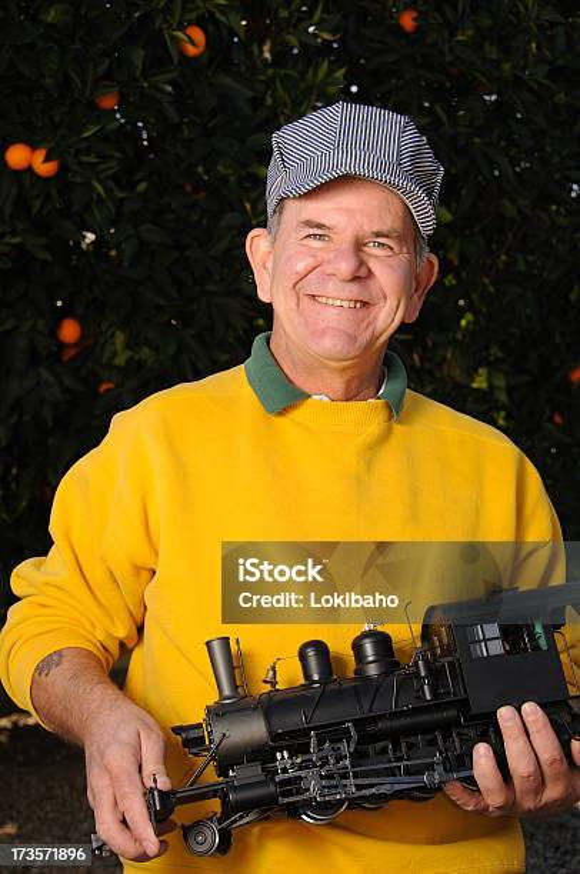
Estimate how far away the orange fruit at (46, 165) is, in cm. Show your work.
Opposite edges: (44, 148), (44, 178)
Actual size ≈ 7.0 cm
Size in pixels = 178 - 148 = 30 px
Focal length ≈ 1330 px
Depth = focal length × actual size / size in pixels = 1330 × 7.0 / 30 = 310.3 cm
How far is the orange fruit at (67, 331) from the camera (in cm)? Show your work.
Opposite edges: (69, 317), (69, 346)
Actual size ≈ 7.2 cm
Size in pixels = 346 - 317 = 29 px
Depth = focal length × actual size / size in pixels = 1330 × 7.2 / 29 = 330.2 cm
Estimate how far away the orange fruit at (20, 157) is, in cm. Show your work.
Opposite edges: (4, 156), (33, 156)
Actual size ≈ 6.8 cm
Size in pixels = 33 - 4 = 29 px
Depth = focal length × actual size / size in pixels = 1330 × 6.8 / 29 = 311.9 cm
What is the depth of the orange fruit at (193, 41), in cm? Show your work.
Opposite edges: (192, 24), (192, 58)
Actual size ≈ 8.2 cm
Size in pixels = 58 - 24 = 34 px
Depth = focal length × actual size / size in pixels = 1330 × 8.2 / 34 = 320.8 cm
